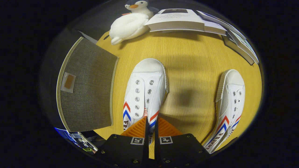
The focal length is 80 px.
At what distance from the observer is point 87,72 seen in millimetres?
133

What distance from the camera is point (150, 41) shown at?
220 millimetres

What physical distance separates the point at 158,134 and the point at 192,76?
15.7cm

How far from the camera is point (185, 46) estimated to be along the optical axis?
18.0cm

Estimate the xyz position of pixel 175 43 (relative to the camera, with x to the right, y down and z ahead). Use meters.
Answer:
(0.070, -0.151, 0.192)

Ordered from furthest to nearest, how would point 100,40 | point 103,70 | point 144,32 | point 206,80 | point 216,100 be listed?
1. point 100,40
2. point 144,32
3. point 103,70
4. point 206,80
5. point 216,100

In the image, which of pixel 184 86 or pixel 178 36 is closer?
pixel 184 86

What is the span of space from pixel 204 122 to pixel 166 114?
10.4 centimetres

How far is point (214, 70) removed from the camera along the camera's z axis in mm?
146

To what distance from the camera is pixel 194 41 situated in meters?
0.173

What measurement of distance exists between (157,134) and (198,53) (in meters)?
0.232

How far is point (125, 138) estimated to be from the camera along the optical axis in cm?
6.5

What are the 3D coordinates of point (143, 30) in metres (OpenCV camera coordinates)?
(-0.030, -0.223, 0.195)

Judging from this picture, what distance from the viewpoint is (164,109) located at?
0.175 metres

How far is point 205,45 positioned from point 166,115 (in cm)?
26.3

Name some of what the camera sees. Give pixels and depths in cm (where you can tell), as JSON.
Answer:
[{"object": "table", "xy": [191, 60], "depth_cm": 17.0}, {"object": "white plush penguin", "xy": [128, 24]}, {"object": "grey fabric storage box", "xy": [87, 86], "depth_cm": 13.7}]

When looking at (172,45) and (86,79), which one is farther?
(172,45)

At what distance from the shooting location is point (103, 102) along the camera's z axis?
19.0 centimetres
